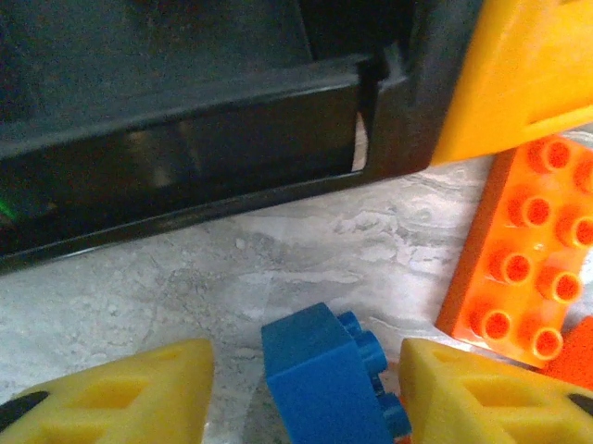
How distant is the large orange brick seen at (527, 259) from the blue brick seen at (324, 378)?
Approximately 6.4 centimeters
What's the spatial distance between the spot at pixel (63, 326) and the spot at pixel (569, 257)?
Approximately 13.9 centimeters
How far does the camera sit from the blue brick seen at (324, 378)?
Approximately 7.4 centimeters
